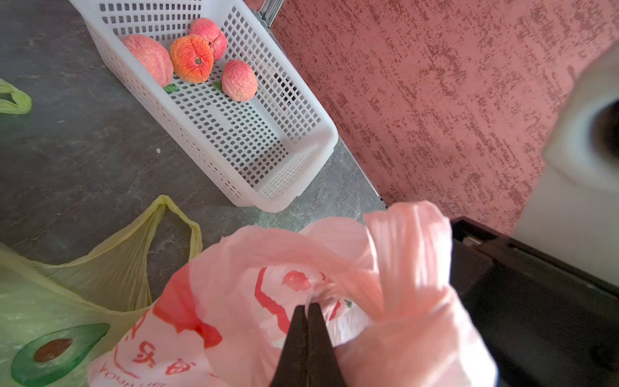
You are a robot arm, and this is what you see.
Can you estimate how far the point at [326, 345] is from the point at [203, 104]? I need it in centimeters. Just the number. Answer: 41.1
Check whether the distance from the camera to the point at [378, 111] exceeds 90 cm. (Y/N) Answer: N
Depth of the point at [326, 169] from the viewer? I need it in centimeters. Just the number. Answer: 55.2
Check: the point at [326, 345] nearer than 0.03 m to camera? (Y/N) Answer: N
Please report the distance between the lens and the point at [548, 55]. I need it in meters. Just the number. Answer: 0.429
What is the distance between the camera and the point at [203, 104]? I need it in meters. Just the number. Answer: 0.383
